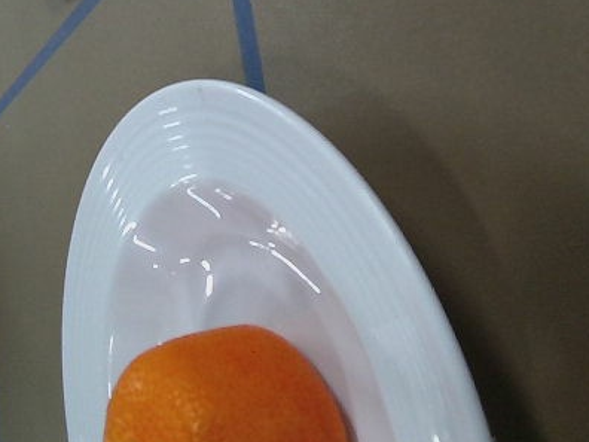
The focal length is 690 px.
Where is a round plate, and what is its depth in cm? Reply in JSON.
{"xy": [225, 216], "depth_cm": 22.3}
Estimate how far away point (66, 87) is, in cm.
38.8
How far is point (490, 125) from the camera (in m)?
0.162
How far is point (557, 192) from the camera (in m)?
0.149
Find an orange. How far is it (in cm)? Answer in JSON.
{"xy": [225, 429], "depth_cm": 17.1}
